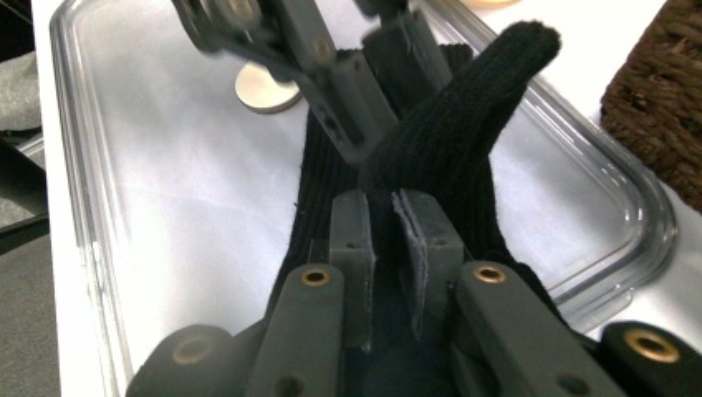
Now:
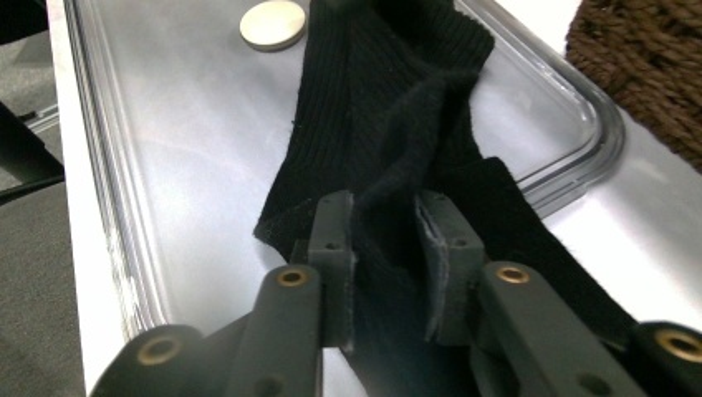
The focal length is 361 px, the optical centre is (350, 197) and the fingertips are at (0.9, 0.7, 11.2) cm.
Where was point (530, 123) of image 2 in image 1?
[567, 211]
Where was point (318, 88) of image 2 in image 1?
[324, 166]
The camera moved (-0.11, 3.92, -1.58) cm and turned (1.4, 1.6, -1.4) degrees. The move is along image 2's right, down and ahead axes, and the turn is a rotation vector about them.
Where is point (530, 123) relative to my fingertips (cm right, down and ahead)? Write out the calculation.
In image 1: (567, 211)
Lens distortion: small
Without the rotation = (567, 211) rotated by (-1.4, -1.6, 1.4) degrees = (553, 225)
Disparity in y = 225 − 123 = 102 px
Pixels from centre = 225 − 197 = 28 px
Depth = (focal length × move down − pixels from centre × move ahead) / disparity = (361 × 3.92 − 28 × (-1.58)) / 102 = (1415.12 − (-44.24)) / 102 = 1459.36 / 102 = 14.3 cm
Right of the camera = (x − centre x) × depth / focal length = (530 − 350) × 14.3 / 361 = 7.1 cm
Down from the camera = (y − centre y) × depth / focal length = (123 − 197) × 14.3 / 361 = -2.9 cm
Offset = (right, down, depth) − fingertips = (7.1, -2.9, 14.3) − (0.9, 0.7, 11.2) = (6.2, -3.6, 3.1) cm
Would the fingertips close on that exact spot? no
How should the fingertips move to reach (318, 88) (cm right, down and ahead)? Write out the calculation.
In image 1: (324, 166)
Lens distortion: small
Without the rotation = (324, 166) rotated by (-1.4, -1.6, 1.4) degrees = (315, 174)
Disparity in y = 174 − 88 = 86 px
Pixels from centre = 174 − 197 = -23 px
Depth = (focal length × move down − pixels from centre × move ahead) / disparity = (361 × 3.92 − (-23) × (-1.58)) / 86 = (1415.12 − 36.34) / 86 = 1378.78 / 86 = 16.0 cm
Right of the camera = (x − centre x) × depth / focal length = (318 − 350) × 16.0 / 361 = -1.4 cm
Down from the camera = (y − centre y) × depth / focal length = (88 − 197) × 16.0 / 361 = -4.8 cm
Offset = (right, down, depth) − fingertips = (-1.4, -4.8, 16.0) − (0.9, 0.7, 11.2) = (-2.3, -5.5, 4.8) cm
Would the fingertips close on that exact spot? no
